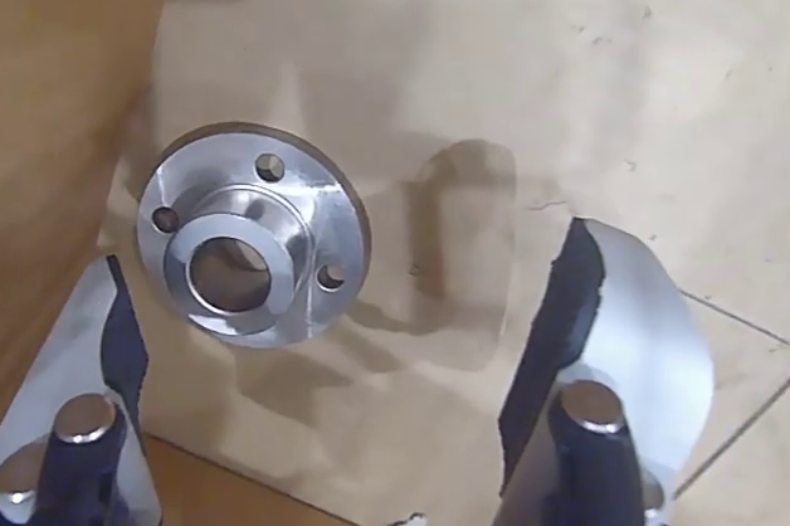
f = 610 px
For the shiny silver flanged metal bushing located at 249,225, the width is 56 mm.
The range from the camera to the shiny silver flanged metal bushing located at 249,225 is 134 mm.
